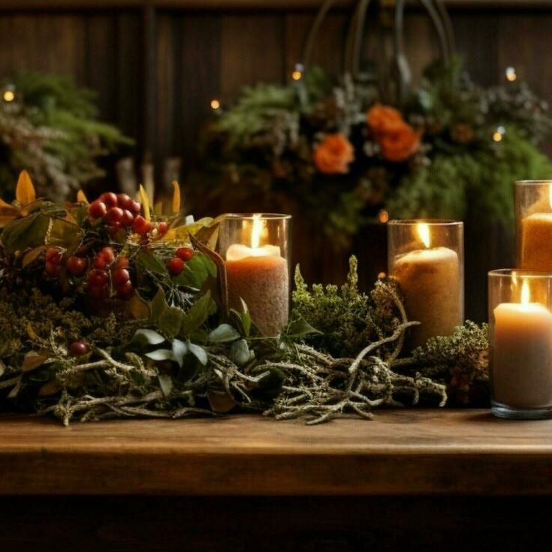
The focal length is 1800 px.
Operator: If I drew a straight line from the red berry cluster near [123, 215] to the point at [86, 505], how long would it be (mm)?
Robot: 353 millimetres
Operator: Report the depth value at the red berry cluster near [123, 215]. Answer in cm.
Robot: 198.5 centimetres
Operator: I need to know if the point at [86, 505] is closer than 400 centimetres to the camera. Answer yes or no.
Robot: yes
